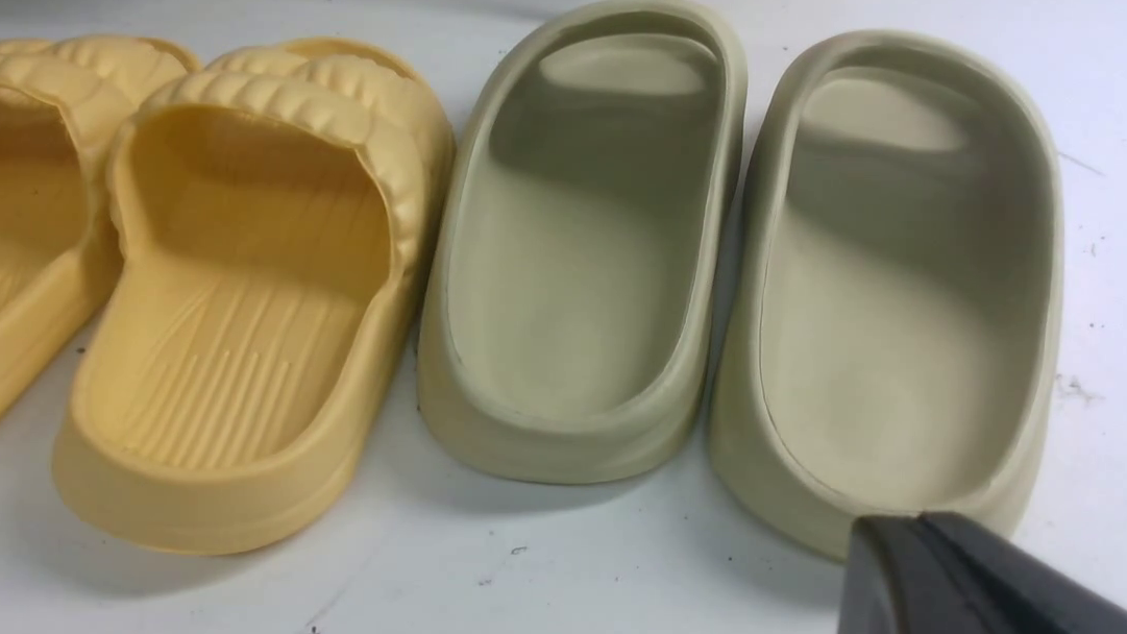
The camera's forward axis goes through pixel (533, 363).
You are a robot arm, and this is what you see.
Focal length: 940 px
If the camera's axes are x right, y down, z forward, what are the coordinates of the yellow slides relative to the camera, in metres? (-0.091, -0.019, 0.307)
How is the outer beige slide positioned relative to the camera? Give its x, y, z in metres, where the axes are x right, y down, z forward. (0.117, -0.025, 0.304)
